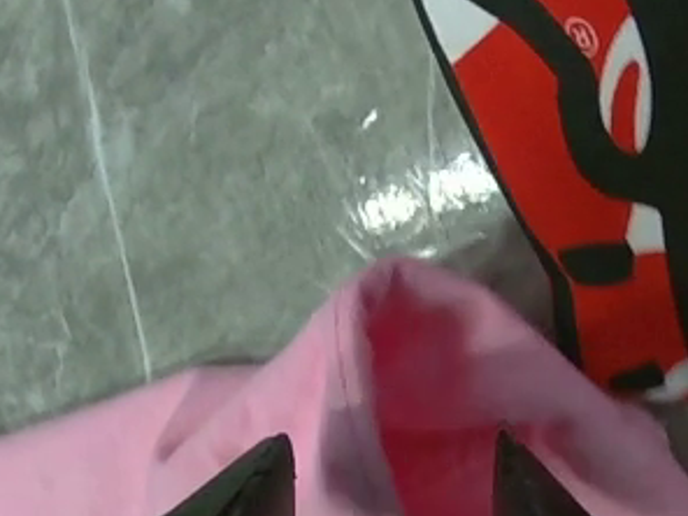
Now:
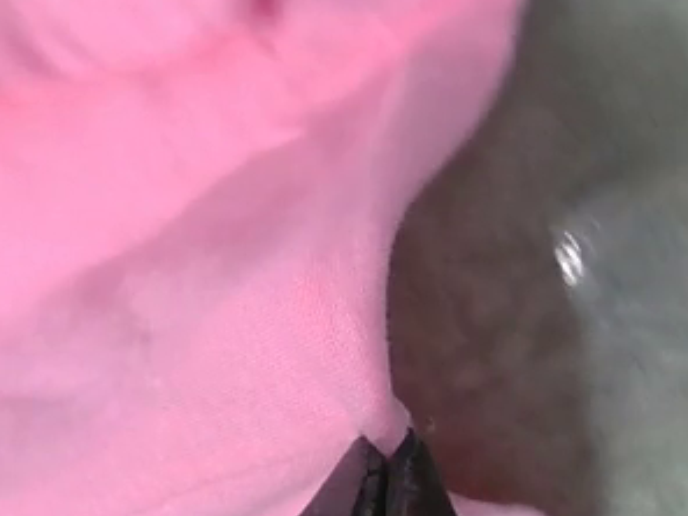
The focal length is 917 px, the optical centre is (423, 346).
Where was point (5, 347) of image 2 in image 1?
out of view
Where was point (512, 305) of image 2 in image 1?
out of view
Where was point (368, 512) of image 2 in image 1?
on the gripper
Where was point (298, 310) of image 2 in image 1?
out of view
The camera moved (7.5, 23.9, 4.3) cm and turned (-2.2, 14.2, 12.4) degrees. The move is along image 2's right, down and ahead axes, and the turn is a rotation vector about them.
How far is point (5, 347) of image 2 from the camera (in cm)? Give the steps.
Same point in image 1: out of view, so can't triangulate
Depth ≈ 25.1 cm
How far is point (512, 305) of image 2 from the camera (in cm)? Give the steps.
Same point in image 1: out of view, so can't triangulate
Depth ≈ 20.8 cm
